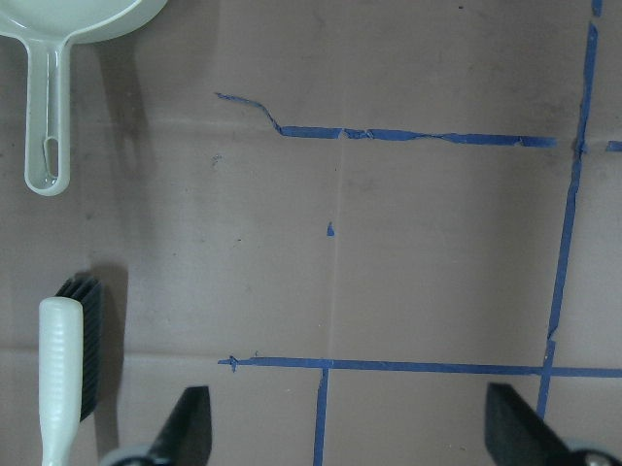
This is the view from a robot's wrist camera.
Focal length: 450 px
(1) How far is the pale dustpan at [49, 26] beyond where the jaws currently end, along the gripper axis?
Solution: 28.0 cm.
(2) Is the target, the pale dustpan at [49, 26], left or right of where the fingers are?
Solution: Left.
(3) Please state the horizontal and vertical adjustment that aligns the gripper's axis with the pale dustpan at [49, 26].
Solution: Left 25.7 cm / up 21.9 cm.
